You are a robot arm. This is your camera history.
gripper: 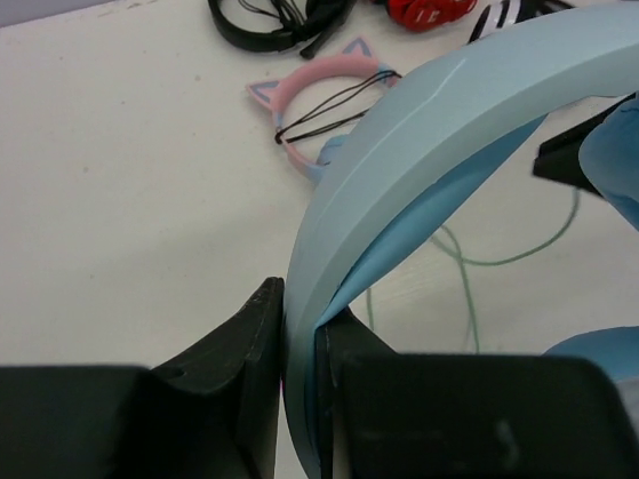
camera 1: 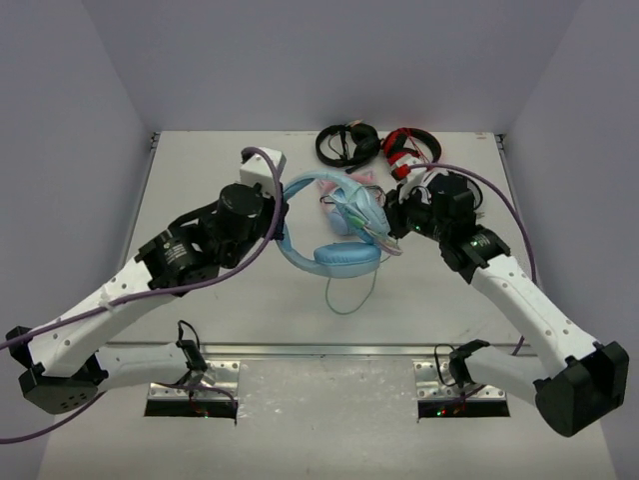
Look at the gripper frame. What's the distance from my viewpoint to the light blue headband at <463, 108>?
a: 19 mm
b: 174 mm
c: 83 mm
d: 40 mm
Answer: c
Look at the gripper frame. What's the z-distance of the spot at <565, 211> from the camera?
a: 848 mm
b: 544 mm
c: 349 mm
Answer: b
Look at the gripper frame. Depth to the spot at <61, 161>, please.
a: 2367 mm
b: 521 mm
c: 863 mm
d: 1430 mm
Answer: b
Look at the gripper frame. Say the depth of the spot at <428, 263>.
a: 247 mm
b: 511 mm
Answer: b
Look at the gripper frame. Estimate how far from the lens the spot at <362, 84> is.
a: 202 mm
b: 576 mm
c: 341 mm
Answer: b
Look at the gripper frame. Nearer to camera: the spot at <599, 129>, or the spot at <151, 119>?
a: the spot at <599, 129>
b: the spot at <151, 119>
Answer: a
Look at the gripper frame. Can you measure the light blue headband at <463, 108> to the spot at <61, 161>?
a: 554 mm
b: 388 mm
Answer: a
